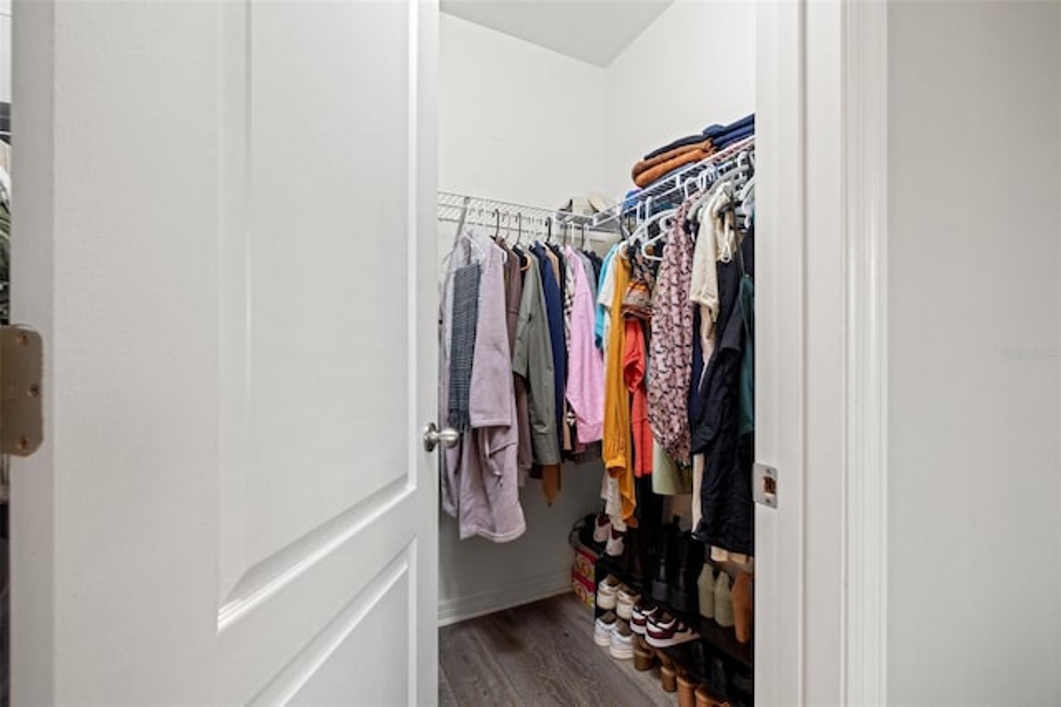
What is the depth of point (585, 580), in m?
1.998
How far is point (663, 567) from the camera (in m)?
1.538
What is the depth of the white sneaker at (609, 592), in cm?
176.8
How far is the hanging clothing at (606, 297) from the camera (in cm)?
154.3
